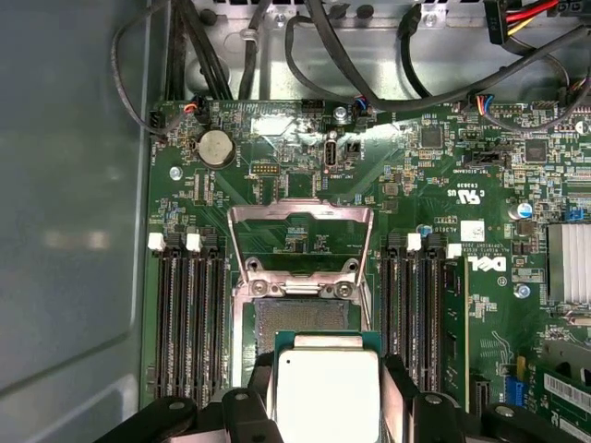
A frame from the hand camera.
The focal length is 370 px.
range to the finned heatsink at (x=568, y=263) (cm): 18.9
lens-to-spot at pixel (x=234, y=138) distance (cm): 21.2
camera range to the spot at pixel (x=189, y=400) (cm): 10.5
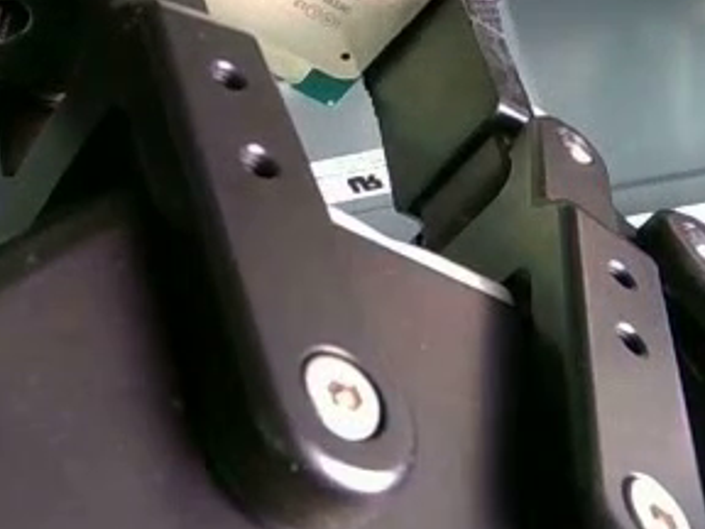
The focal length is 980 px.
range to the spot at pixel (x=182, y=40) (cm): 8.9
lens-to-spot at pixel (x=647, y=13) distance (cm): 27.8
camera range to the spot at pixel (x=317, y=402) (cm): 6.8
